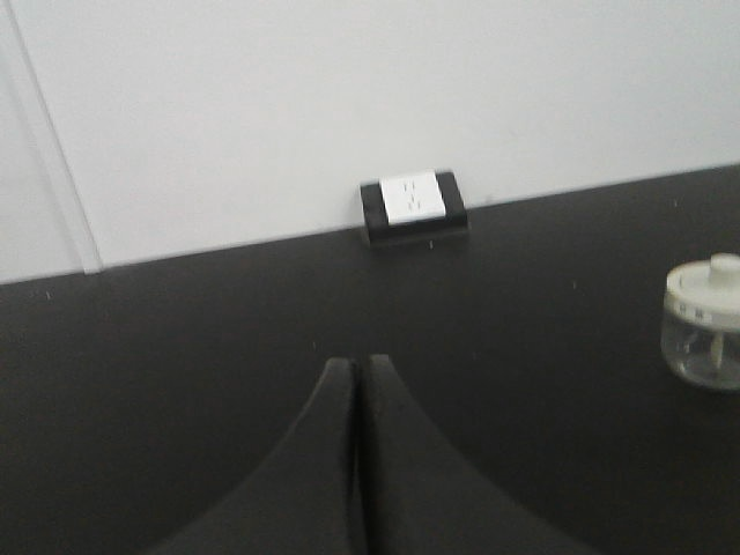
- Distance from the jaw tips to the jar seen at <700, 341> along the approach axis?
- The jar seen at <700, 341>: 267 millimeters.
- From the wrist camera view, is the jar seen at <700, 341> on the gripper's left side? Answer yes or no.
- no
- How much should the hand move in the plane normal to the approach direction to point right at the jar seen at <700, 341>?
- You'd move 258 millimeters to the right and 149 millimeters down.
